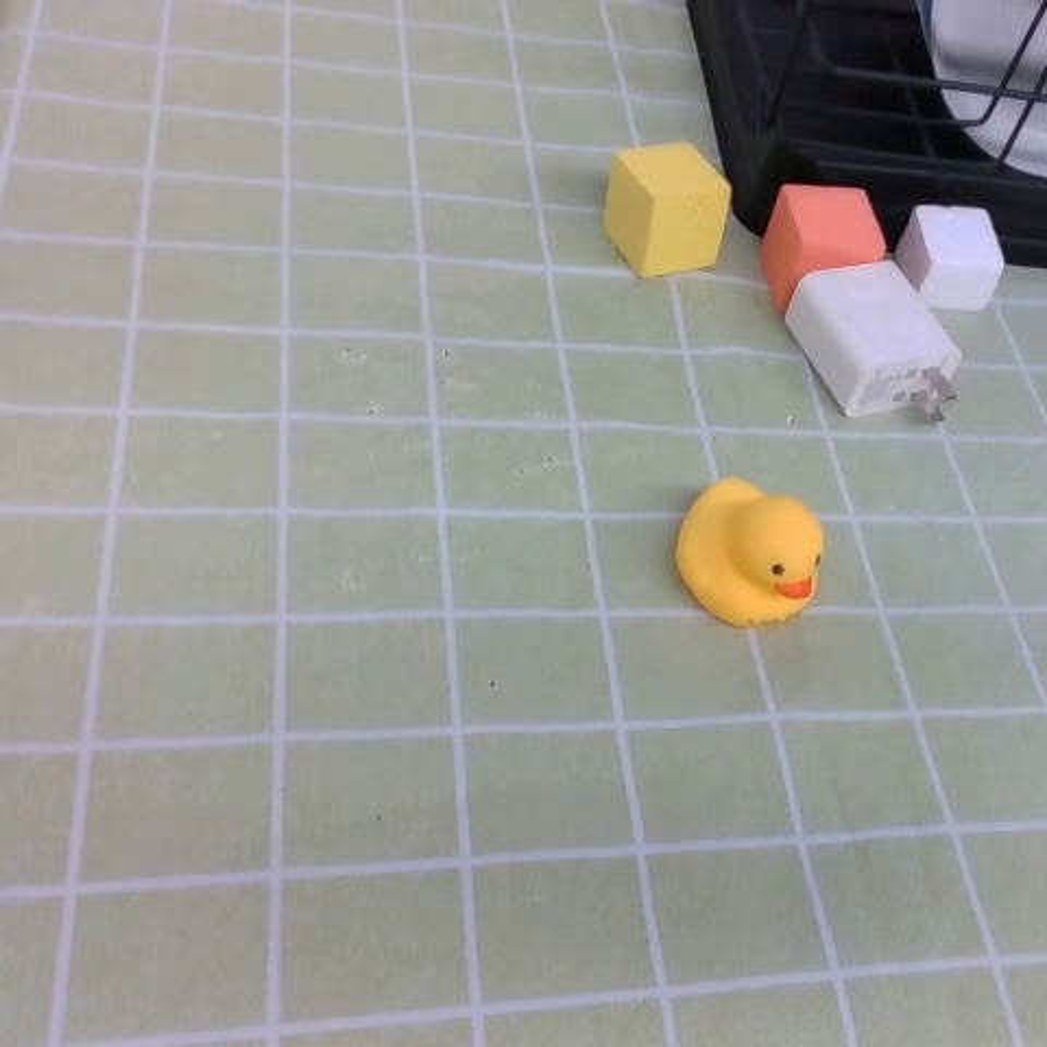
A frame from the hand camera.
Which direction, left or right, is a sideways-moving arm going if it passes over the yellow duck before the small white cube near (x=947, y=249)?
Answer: right
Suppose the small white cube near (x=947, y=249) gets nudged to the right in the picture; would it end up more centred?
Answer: no
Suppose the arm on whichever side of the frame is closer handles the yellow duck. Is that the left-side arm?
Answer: no
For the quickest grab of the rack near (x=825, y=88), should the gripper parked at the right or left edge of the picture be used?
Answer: right
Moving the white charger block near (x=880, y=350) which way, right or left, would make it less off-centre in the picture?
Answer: left
